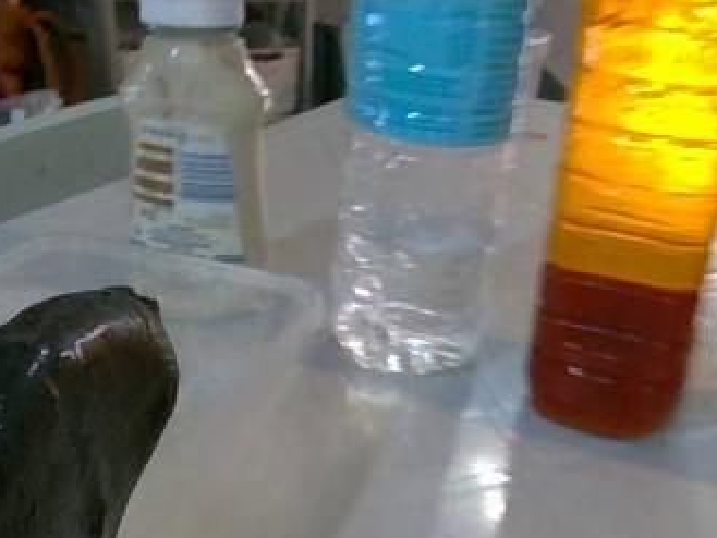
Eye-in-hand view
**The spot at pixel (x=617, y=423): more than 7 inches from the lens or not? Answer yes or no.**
yes

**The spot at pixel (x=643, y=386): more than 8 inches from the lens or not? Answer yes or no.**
yes

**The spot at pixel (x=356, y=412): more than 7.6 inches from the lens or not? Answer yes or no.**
yes

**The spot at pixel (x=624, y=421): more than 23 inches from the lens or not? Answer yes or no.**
no

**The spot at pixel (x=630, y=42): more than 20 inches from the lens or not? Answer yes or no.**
no

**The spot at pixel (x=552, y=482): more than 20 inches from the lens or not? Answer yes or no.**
no

